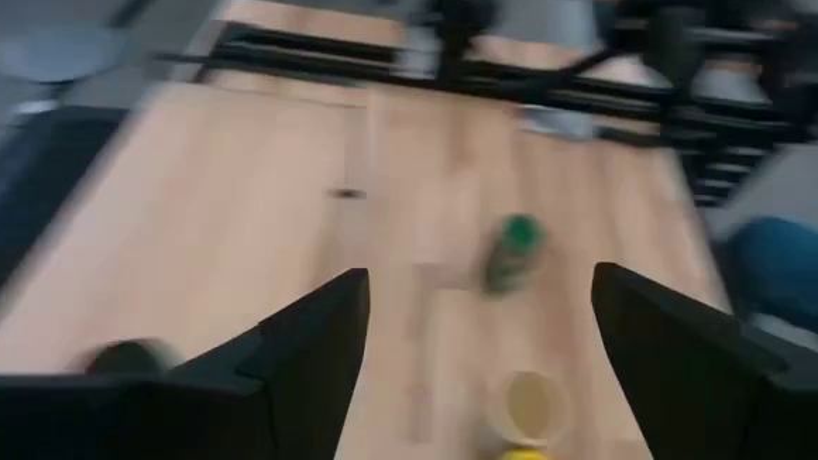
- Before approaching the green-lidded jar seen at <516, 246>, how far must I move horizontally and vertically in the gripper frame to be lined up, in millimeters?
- Right 67 mm; down 133 mm.
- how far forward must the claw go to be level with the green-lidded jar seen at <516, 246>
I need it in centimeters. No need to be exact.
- 32 cm.
